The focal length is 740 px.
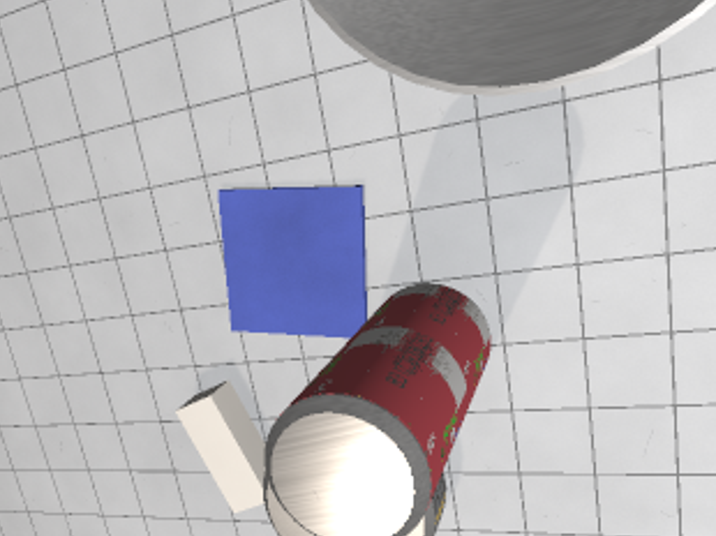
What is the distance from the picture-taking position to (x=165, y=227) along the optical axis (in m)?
0.367

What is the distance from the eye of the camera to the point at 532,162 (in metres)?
0.314

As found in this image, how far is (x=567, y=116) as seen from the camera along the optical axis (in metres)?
0.307

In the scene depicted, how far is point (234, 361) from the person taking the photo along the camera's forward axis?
0.374 meters
